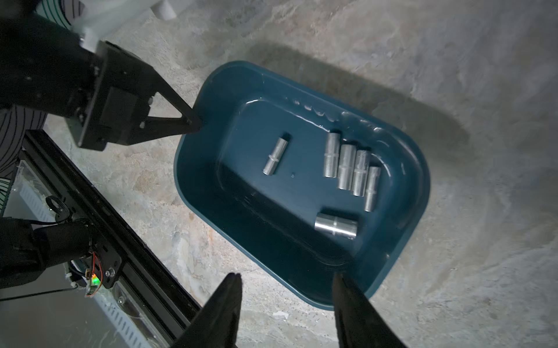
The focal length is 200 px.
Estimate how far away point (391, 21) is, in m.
0.214
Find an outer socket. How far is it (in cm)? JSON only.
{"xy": [347, 155], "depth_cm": 22.0}
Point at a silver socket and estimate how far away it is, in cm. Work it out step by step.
Location: (330, 224)
Edge pixels: (315, 221), (357, 230)
Size in the image = √((357 − 315)² + (230 − 221)²) = 43 px
True size ≈ 4.7 cm
Depth = focal length × true size / size in the image = 200 × 4.7 / 43 = 21.9 cm
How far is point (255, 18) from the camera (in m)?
0.261
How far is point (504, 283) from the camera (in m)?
0.185
